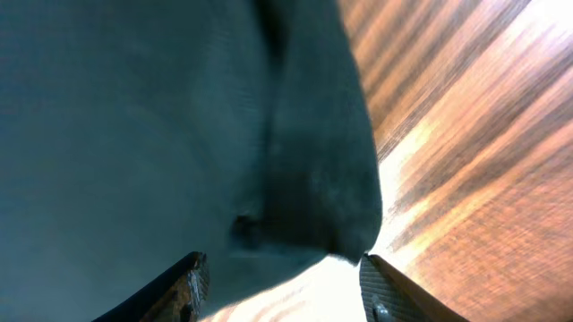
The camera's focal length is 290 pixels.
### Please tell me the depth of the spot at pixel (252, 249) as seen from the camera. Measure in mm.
I'd say 140 millimetres.

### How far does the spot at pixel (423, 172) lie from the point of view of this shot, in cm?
The depth is 10.5 centimetres.

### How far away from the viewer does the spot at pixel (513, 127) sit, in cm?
Estimated at 9.2 centimetres.

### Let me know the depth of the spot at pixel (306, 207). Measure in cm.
It's 12.3 centimetres away.

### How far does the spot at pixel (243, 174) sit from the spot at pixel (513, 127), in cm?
Approximately 9.6 centimetres.

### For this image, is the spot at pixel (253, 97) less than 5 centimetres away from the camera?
nope

